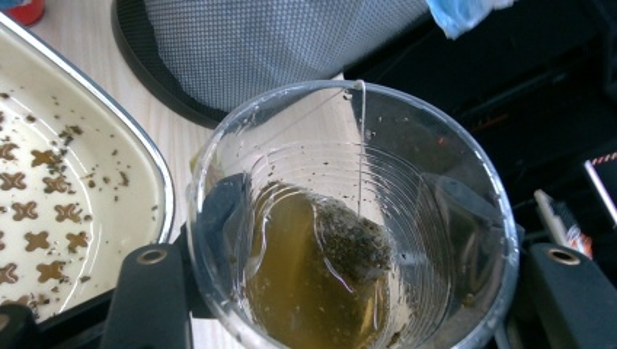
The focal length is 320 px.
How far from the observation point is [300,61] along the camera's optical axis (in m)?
0.258

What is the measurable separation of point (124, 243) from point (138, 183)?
2.3 cm

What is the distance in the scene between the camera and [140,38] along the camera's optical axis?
0.875ft

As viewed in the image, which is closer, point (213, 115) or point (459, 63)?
point (213, 115)

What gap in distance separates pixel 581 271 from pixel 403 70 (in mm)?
1744

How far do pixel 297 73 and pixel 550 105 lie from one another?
202.2 centimetres

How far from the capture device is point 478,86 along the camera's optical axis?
1497 millimetres

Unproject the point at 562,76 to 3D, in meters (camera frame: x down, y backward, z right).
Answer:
(-0.524, -1.677, 1.361)

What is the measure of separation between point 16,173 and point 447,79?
1712 millimetres

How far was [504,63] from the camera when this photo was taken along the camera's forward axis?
4.636 feet

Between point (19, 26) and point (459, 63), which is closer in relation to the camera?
point (19, 26)

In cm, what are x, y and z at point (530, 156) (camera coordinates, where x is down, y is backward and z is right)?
(-8.5, -149.5, 106.0)

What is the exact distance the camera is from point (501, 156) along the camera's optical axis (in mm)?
1636

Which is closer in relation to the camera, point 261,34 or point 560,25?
point 261,34

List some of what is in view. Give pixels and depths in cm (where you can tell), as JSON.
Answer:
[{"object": "soaked tea bag", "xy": [348, 243]}, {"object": "pot", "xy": [157, 189], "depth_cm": 12.3}]

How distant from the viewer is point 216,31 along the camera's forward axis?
0.790ft

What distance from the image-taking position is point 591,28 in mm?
1239

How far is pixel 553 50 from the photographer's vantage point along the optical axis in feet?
4.306
